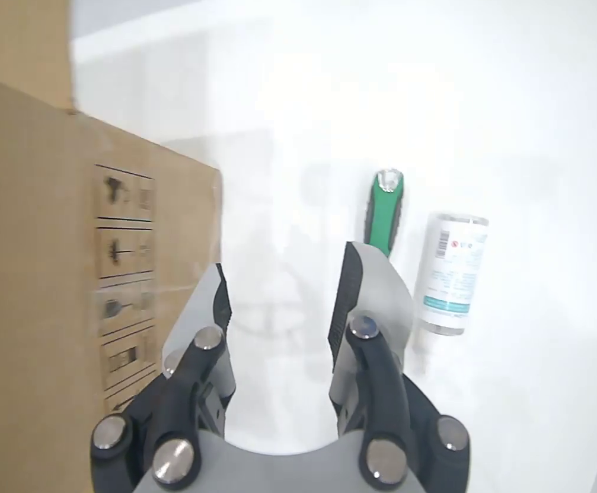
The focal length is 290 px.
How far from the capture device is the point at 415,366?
267mm

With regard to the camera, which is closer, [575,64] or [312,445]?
[575,64]

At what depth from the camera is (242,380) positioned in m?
0.321

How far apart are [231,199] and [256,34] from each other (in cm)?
17.2

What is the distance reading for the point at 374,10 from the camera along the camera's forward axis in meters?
0.258

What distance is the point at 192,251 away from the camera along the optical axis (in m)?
0.269

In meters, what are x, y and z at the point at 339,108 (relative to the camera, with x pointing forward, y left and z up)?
(0.273, -0.036, 0.127)

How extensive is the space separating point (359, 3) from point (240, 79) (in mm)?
134

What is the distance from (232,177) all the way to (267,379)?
0.224 meters

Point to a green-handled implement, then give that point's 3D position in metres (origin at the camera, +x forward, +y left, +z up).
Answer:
(385,219), at (0.242, -0.070, 0.019)

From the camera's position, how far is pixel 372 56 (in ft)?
0.858

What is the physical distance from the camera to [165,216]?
22.7 centimetres

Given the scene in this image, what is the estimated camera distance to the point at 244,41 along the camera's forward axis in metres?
0.293

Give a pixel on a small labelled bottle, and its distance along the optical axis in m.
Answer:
(454,273), 0.224 m

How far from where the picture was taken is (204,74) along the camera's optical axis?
30.7 centimetres

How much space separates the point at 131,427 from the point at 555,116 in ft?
1.087

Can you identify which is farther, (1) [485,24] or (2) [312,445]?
(2) [312,445]

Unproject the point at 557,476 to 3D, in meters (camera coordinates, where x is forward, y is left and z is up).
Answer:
(0.237, -0.235, -0.207)

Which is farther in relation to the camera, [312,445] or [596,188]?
[312,445]
